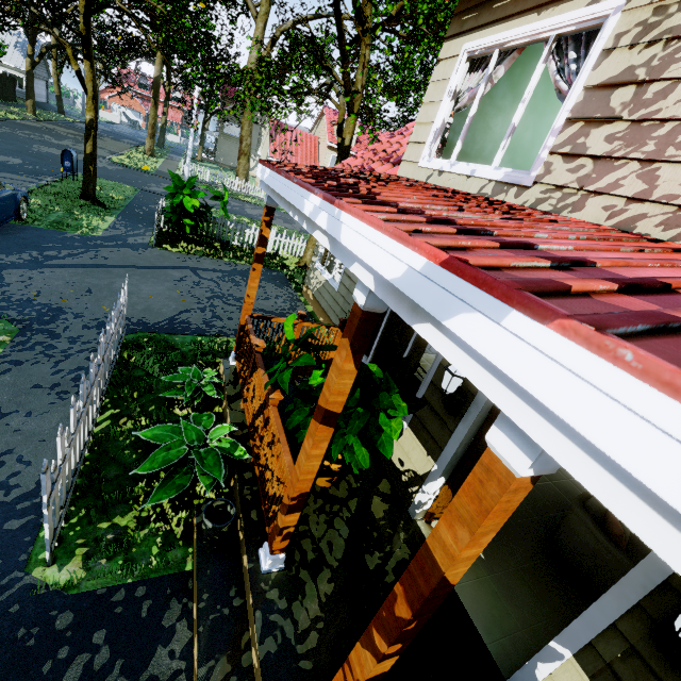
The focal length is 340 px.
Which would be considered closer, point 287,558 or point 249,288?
point 287,558

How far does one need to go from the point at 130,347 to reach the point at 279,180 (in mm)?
4341

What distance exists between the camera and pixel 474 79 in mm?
4152

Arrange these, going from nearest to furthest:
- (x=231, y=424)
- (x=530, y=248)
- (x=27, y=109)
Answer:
(x=530, y=248)
(x=231, y=424)
(x=27, y=109)

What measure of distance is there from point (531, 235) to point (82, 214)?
550 inches

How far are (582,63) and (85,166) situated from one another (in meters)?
15.4

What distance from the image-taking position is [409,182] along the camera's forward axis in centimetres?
412

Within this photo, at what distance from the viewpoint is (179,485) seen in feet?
11.8

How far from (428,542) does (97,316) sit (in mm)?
7282

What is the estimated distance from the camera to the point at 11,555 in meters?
2.96

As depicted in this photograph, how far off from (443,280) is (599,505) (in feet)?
14.8

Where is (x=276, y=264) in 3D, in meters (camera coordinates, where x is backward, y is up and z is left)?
(-13.00, 2.90, 2.46)

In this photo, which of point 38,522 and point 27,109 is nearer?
point 38,522

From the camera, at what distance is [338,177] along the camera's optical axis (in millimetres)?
3580

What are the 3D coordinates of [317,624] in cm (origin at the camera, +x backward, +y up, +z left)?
(-281, -234, 19)

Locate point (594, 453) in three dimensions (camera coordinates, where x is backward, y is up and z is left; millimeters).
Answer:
(-761, -253, -567)

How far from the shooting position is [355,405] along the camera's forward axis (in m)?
2.94

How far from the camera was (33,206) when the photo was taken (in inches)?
419

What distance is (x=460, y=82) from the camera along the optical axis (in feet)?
14.0

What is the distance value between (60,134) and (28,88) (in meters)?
9.53

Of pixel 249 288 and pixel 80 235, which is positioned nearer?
pixel 249 288

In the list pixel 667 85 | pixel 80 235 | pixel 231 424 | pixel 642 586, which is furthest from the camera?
pixel 80 235

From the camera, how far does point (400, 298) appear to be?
1.47 m
